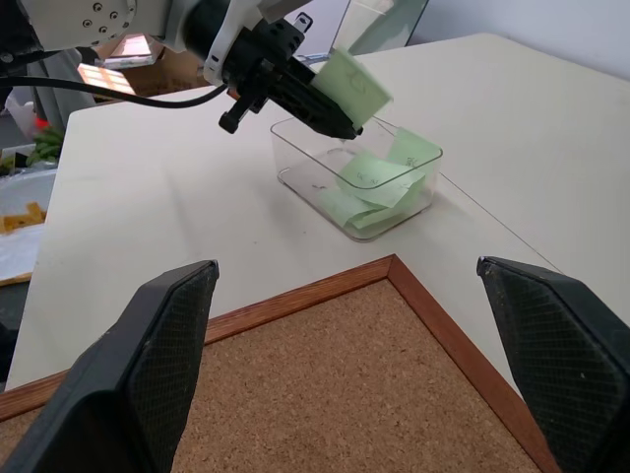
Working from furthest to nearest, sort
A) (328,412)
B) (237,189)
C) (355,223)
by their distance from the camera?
(237,189), (355,223), (328,412)

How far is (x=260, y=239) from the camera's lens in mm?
329

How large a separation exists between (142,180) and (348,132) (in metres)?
0.234

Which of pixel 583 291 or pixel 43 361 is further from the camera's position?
pixel 43 361

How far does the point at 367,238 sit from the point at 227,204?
137mm

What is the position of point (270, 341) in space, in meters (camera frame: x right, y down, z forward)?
(-0.024, 0.066, 0.245)

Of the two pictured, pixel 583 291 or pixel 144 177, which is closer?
pixel 583 291

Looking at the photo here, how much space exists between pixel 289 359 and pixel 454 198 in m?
0.228

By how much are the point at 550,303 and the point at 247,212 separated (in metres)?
0.305

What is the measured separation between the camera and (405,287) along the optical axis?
272mm

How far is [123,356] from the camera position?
0.060 metres

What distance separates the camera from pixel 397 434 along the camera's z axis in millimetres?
199

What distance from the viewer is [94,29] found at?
24.3cm

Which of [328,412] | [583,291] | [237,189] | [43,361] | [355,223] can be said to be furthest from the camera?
[237,189]

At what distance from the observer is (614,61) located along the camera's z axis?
636 millimetres

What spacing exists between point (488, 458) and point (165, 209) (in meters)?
0.315

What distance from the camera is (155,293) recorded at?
0.076m

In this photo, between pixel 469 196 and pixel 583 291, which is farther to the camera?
pixel 469 196

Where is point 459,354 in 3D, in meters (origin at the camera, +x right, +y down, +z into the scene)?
(0.090, 0.070, 0.231)

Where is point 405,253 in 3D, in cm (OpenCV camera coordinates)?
(7.7, 1.4, 31.1)

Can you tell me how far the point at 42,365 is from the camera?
0.796 ft

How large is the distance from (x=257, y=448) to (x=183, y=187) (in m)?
0.271

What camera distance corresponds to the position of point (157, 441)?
0.065 m
